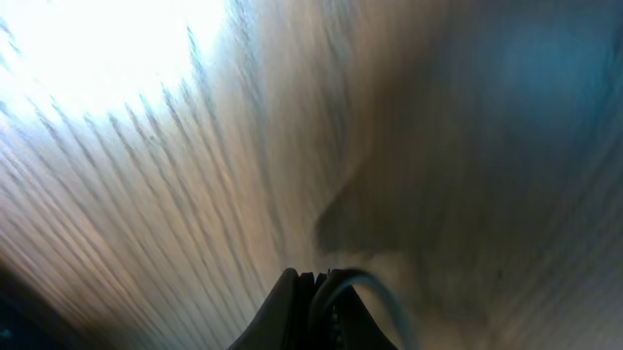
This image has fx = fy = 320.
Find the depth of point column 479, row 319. Approx. 0.140 m.
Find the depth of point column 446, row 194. Approx. 0.095 m.
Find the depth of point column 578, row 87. Approx. 0.075 m.
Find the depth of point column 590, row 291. Approx. 0.126 m.
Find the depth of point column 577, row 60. Approx. 0.071 m.
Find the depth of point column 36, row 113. Approx. 0.079 m.
